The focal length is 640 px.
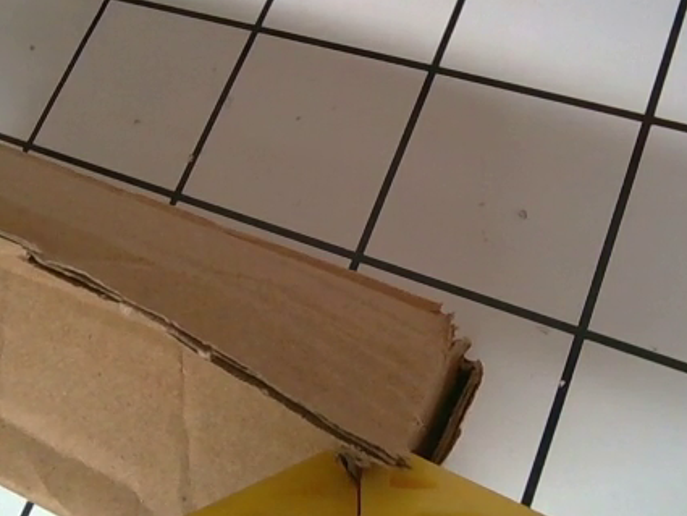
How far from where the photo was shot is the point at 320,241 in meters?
0.294

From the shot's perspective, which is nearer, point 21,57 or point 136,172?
point 136,172

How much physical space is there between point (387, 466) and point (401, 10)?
0.283 meters

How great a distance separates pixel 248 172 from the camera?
1.029 ft

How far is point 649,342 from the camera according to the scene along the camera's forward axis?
25.1cm

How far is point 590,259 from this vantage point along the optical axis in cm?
26.6

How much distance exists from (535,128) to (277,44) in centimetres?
14.0

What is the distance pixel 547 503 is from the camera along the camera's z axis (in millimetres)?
243

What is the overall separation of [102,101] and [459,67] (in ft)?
0.629

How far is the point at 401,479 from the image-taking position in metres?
0.080

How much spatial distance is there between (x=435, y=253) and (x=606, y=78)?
0.367 ft

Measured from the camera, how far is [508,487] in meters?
0.247

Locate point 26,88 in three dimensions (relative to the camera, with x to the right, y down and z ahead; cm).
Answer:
(-18.1, -9.7, 36.1)

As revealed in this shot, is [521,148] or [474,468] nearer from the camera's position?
[474,468]

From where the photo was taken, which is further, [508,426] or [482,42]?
[482,42]

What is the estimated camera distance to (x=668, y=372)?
0.810 ft

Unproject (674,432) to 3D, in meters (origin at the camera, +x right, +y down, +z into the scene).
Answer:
(0.125, 0.066, 0.240)

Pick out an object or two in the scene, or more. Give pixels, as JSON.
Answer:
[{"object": "box", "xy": [71, 325]}]
